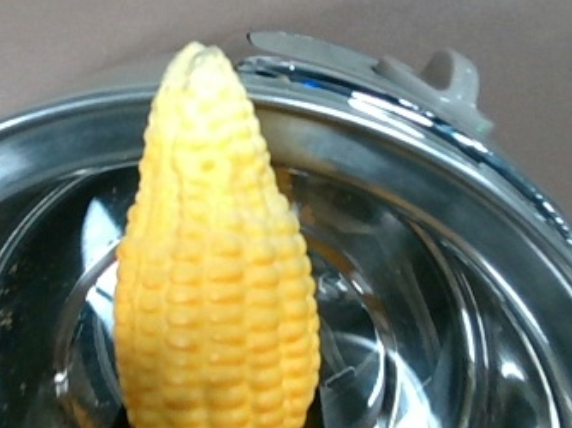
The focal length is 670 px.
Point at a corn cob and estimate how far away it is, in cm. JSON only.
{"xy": [214, 324], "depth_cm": 12.2}
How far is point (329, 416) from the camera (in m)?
0.214
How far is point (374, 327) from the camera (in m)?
0.219
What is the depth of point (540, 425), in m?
0.176
